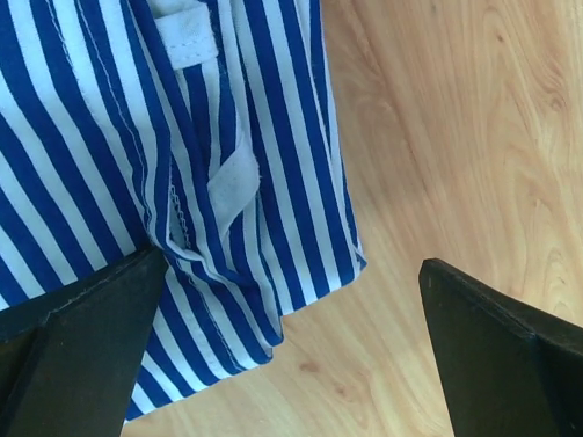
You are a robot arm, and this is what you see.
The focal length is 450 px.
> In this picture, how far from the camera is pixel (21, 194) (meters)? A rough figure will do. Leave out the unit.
0.12
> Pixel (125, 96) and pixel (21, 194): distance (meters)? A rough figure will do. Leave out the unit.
0.04
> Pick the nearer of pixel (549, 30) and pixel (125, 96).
pixel (125, 96)
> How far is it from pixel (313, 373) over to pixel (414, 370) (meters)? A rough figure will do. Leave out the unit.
0.05
